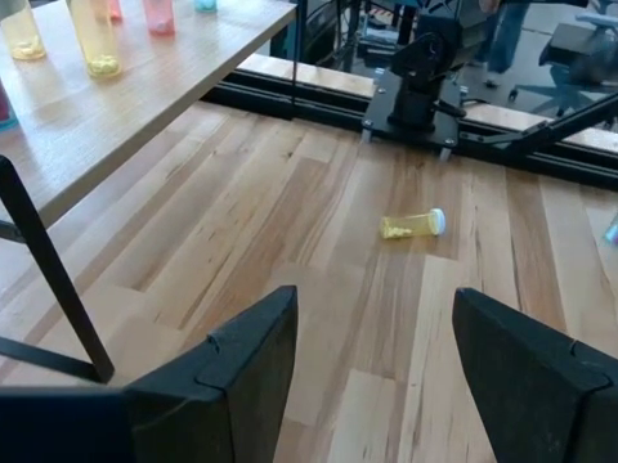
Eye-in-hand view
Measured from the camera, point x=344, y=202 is 445mm away.
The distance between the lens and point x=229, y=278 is 360mm.
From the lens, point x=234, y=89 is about 576mm away.
